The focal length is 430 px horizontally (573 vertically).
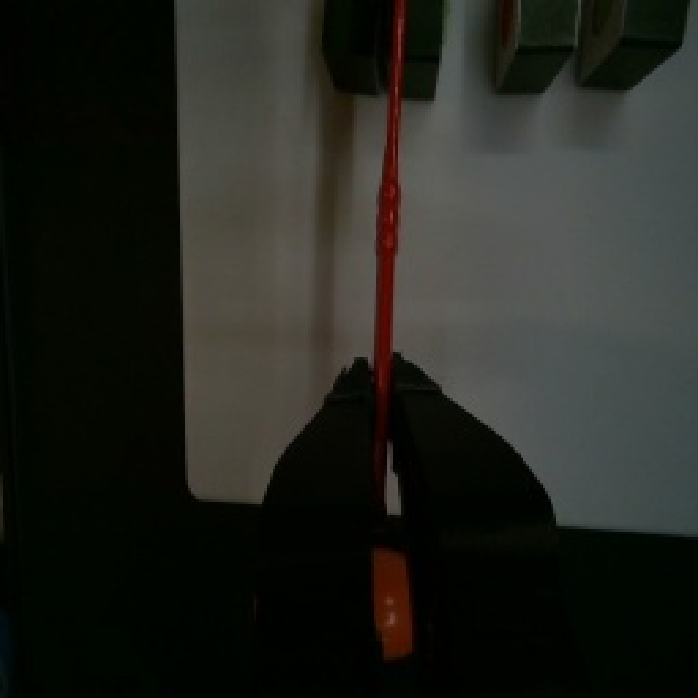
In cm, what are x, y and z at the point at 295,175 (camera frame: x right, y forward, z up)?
(-2.6, 20.1, 6.1)

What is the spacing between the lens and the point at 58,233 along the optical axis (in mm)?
217

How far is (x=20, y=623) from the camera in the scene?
242mm

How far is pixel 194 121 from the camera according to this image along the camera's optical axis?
8.03 inches

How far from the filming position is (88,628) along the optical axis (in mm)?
238

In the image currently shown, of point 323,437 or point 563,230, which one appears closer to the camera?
point 323,437

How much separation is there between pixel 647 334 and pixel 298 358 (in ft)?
0.527

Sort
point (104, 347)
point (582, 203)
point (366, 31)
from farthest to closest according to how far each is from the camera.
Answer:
point (104, 347) → point (582, 203) → point (366, 31)

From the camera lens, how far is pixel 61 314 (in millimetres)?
221

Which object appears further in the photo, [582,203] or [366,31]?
[582,203]

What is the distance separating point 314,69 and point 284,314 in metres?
0.086

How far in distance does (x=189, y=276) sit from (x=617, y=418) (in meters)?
0.210

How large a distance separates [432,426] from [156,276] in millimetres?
170

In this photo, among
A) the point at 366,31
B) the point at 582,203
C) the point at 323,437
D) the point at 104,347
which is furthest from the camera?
the point at 104,347

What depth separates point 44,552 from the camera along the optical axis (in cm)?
23.6

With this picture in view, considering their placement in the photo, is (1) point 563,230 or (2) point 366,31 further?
(1) point 563,230

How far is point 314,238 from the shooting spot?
0.665ft

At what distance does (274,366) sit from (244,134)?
0.084 meters

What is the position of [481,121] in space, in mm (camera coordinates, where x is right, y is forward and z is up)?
(58, 190, 77)

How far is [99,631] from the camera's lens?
9.33 inches

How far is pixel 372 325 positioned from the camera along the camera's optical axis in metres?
0.204

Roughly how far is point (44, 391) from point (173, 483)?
0.261 ft

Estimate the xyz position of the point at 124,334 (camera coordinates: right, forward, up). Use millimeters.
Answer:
(-117, 218, 6)
